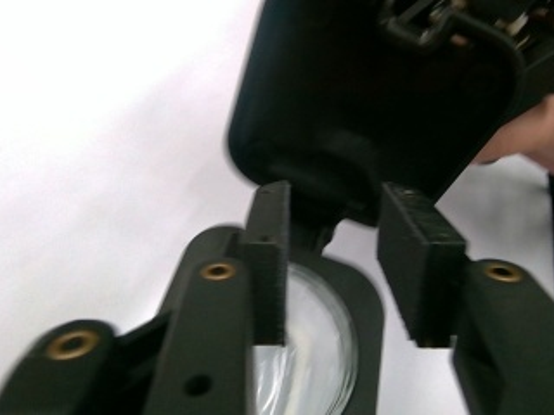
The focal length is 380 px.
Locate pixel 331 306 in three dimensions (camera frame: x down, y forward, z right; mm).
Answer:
(35, 132, 19)

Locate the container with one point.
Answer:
(312, 346)

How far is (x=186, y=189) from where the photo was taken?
0.756ft

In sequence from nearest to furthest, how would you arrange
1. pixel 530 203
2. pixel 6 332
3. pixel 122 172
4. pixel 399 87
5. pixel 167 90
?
pixel 399 87 → pixel 6 332 → pixel 122 172 → pixel 167 90 → pixel 530 203

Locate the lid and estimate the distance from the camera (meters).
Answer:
(364,95), 0.105 meters

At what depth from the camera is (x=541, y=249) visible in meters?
0.279

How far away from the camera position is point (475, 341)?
63 millimetres

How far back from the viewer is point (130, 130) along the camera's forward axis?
24.2 cm

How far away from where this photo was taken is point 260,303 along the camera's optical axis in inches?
3.04

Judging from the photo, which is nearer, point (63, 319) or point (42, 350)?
point (42, 350)

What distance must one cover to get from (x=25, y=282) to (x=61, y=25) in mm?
190

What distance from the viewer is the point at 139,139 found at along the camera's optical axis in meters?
0.241

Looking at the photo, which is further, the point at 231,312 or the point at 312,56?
the point at 312,56

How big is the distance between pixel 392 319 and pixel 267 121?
0.512ft

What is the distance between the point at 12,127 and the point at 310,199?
191 mm

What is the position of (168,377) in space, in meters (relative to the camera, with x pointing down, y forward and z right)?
(0.023, 0.052, -0.015)

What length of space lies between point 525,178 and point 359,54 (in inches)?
11.63

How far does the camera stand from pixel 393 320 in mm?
220

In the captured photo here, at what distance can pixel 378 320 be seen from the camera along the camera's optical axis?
0.424ft
